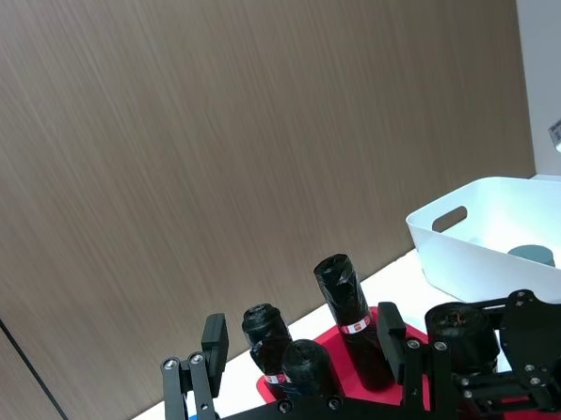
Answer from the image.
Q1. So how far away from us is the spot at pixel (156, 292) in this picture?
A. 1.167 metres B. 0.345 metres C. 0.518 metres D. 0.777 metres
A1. C

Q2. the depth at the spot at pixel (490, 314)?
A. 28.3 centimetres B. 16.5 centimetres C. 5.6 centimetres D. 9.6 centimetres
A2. A

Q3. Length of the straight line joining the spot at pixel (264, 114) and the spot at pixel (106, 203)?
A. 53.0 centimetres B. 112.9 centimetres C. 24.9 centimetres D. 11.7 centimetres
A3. C

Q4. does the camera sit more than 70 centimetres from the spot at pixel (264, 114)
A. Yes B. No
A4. B

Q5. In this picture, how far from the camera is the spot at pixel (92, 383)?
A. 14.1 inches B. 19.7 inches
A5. B

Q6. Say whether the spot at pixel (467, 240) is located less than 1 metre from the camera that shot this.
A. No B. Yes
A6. B

